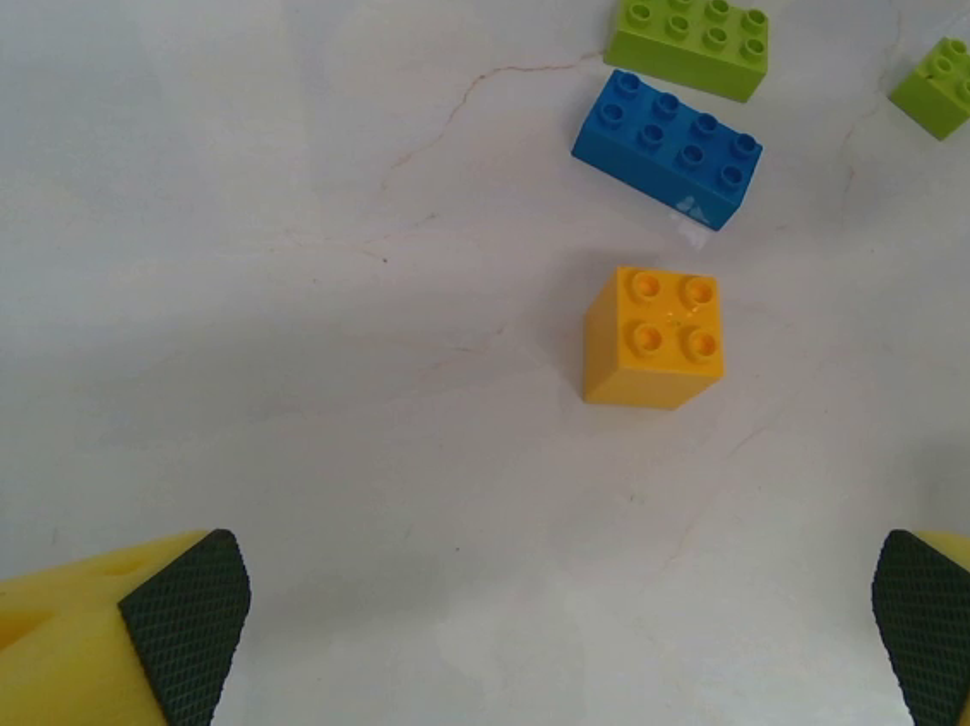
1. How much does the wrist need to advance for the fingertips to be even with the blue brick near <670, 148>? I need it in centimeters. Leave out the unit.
17.6
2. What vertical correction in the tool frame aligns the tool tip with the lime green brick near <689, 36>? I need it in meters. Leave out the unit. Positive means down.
-0.056
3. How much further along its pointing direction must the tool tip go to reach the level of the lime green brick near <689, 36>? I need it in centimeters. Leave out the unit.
21.9
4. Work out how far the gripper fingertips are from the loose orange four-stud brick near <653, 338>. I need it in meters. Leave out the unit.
0.104
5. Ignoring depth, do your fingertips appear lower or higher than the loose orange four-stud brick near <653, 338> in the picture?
Lower
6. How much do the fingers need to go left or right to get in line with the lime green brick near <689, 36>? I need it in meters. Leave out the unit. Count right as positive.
0.053
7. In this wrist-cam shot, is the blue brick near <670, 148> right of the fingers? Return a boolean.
True
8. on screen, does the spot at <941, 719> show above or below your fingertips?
Below
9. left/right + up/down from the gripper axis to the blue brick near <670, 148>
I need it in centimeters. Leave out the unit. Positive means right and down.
4.1, -2.1
